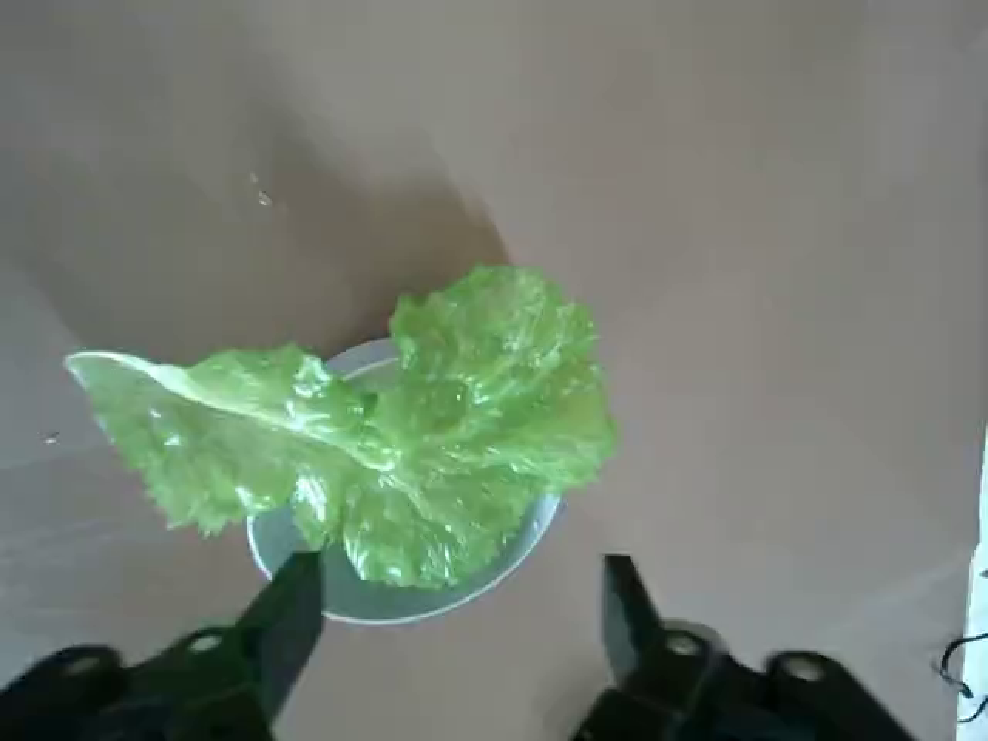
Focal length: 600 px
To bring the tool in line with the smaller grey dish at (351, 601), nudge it left.
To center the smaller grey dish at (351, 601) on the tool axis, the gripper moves 2.0 inches left and 1.8 inches down.
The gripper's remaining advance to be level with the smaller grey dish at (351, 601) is 2.8 inches.
